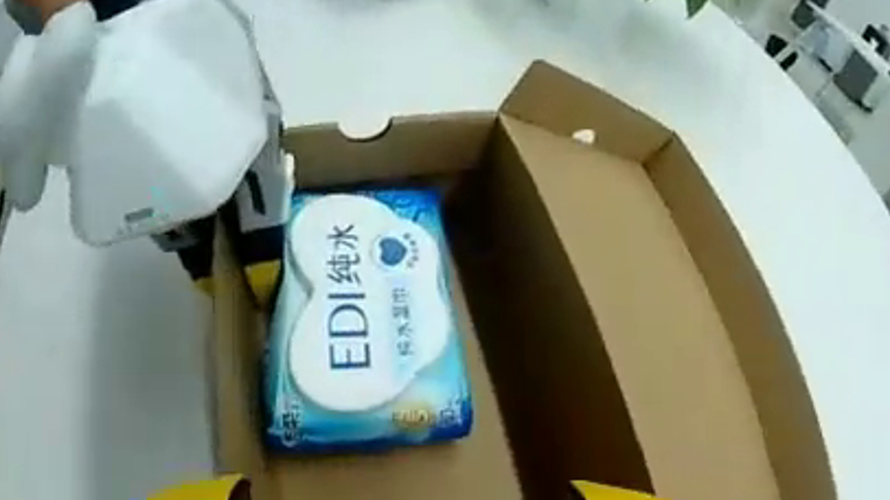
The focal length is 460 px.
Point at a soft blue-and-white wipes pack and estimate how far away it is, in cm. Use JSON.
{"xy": [364, 362], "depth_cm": 19.7}
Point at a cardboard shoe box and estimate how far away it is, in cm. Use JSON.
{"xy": [628, 347], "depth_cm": 18.3}
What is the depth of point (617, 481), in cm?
16.5
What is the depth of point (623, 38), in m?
0.515
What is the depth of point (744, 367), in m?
0.231
